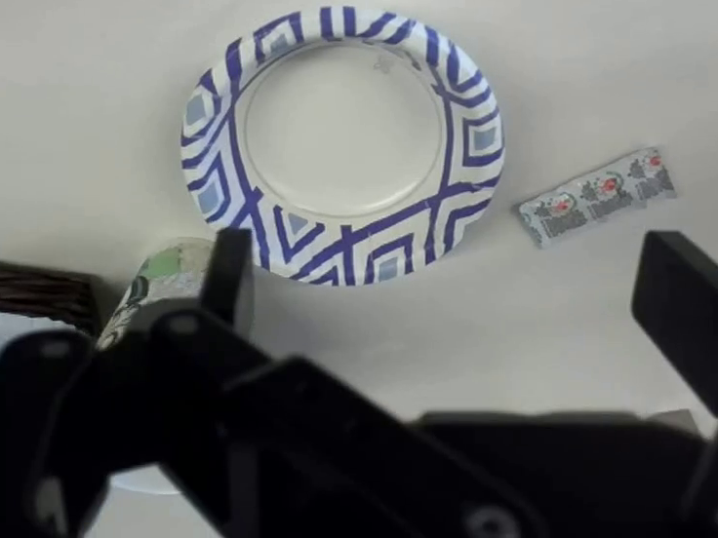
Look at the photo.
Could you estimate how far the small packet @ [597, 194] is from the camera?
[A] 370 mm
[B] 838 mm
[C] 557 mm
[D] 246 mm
[A] 370 mm

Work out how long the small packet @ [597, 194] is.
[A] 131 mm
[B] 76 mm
[B] 76 mm

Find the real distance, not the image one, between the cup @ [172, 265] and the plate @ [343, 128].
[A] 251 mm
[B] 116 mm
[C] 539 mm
[B] 116 mm

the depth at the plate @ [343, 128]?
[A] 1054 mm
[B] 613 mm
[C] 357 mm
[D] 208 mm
[C] 357 mm

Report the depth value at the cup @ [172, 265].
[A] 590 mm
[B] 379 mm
[B] 379 mm

